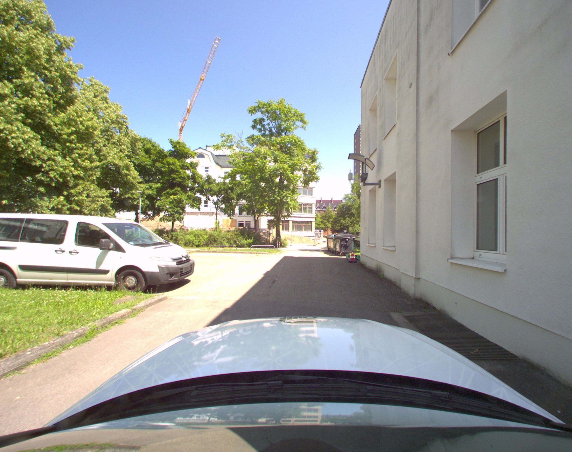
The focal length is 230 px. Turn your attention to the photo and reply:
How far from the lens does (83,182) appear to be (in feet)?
46.2

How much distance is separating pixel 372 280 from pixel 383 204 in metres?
2.59

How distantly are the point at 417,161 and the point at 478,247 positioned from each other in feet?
7.33

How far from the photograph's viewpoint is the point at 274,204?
70.6ft

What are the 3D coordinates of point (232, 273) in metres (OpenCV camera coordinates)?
(-1.94, 1.72, 8.52)

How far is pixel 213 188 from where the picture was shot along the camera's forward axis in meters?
21.0

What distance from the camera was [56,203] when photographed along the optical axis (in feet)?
37.6

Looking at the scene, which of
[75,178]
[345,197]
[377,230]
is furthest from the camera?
[345,197]

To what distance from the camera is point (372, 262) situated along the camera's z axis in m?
9.09

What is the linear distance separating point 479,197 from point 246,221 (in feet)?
176

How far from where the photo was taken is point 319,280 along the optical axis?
707 cm

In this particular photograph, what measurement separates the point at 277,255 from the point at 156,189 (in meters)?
14.3

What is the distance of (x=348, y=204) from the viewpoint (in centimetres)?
6024

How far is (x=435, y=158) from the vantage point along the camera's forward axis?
177 inches

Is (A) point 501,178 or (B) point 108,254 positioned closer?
(A) point 501,178

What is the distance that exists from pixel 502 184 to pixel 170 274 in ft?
21.6

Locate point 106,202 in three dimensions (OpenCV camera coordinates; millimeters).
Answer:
(-11140, -1440, 14903)

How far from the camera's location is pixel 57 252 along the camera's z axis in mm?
5686

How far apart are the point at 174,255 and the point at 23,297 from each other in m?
2.76

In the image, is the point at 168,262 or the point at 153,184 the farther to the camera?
the point at 153,184

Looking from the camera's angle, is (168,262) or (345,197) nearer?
(168,262)

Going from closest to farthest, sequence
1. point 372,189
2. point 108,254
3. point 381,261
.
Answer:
point 108,254, point 381,261, point 372,189

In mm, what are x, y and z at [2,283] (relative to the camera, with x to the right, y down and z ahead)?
(-6670, 1337, 5725)
